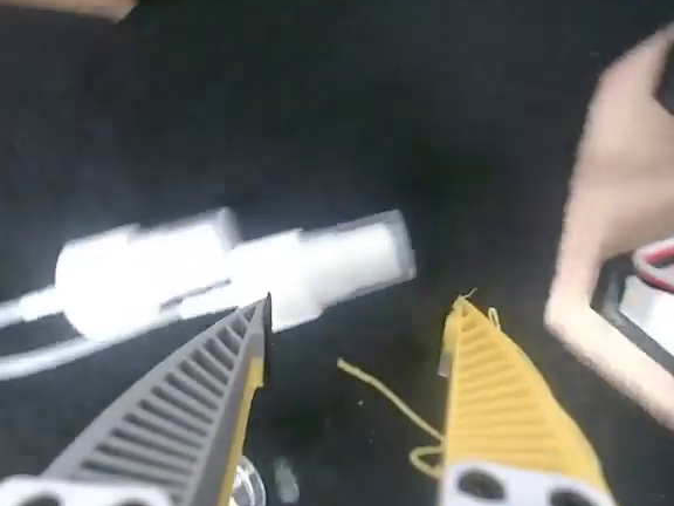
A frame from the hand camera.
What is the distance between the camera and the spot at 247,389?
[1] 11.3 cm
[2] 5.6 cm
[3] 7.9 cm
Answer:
[1] 11.3 cm
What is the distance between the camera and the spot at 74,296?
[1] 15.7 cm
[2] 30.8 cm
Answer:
[1] 15.7 cm
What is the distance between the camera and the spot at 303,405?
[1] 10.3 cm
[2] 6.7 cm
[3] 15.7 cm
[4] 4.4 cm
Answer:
[3] 15.7 cm
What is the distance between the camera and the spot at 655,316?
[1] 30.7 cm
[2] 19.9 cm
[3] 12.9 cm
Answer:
[3] 12.9 cm
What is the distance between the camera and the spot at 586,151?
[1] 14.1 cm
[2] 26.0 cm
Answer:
[1] 14.1 cm
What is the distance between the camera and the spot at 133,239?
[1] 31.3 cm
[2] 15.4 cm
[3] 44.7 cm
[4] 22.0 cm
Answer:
[2] 15.4 cm
